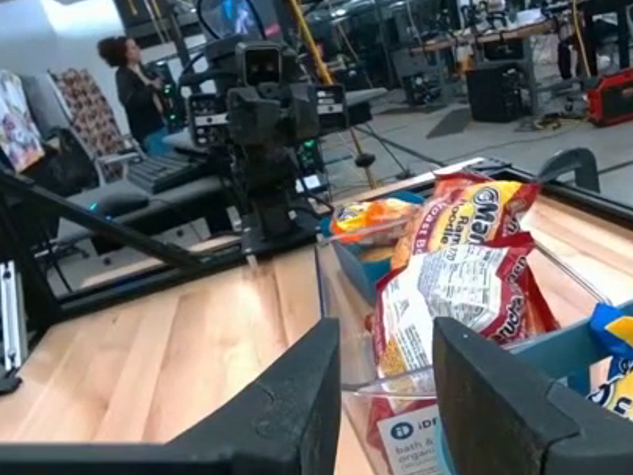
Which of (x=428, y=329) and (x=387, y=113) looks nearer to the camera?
(x=428, y=329)

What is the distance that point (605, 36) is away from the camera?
377.3 cm

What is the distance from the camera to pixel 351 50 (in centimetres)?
478.2

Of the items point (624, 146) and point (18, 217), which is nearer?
point (18, 217)

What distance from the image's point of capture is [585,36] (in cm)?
369.2

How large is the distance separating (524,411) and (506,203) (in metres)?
0.311

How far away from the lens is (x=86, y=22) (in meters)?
4.628

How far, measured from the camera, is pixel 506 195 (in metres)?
0.354

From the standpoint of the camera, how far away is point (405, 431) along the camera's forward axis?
26.1 cm

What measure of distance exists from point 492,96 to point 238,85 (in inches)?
162.69

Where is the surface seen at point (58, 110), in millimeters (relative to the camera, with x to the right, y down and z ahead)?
(-2062, -1018, 4227)

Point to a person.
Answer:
(137, 74)

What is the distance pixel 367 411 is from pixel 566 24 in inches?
166.61

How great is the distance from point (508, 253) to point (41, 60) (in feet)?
16.848

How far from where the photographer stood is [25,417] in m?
0.519

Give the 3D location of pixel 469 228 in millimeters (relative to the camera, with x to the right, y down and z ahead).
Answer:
(109, -7, 358)

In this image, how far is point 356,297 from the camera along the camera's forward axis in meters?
0.470

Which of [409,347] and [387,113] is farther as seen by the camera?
[387,113]
